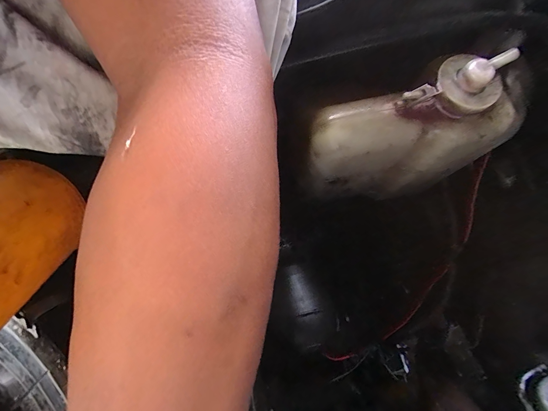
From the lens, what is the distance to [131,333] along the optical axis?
3.99 inches

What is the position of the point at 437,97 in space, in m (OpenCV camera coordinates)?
(0.118, -0.078, 0.214)

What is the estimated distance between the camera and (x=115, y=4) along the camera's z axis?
4.46 inches

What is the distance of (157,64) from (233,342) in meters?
0.113

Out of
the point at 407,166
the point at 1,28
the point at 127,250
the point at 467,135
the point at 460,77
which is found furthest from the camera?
the point at 407,166

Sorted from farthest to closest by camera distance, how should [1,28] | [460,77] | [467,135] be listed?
[467,135] > [460,77] > [1,28]

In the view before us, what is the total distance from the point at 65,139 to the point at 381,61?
25.2 centimetres

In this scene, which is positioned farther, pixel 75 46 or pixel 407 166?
pixel 407 166

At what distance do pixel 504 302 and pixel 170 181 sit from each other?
620 millimetres

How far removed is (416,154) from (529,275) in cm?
36.9

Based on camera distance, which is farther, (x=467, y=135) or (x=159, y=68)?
(x=467, y=135)

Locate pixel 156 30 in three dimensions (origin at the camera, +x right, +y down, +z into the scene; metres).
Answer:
(-0.045, -0.068, 0.114)

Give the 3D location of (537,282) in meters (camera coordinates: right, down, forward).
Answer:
(0.401, 0.118, 0.449)

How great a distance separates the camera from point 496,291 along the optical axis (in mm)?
515

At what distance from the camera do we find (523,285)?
1.536 ft

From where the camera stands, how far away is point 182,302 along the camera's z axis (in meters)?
0.101

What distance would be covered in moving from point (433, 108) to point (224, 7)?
0.171 meters

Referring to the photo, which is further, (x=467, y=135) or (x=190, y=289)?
(x=467, y=135)

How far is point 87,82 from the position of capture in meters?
0.175

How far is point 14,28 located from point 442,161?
32.1cm

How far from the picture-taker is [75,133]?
186mm

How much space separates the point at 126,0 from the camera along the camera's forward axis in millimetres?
112

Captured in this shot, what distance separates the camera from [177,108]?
4.38 inches
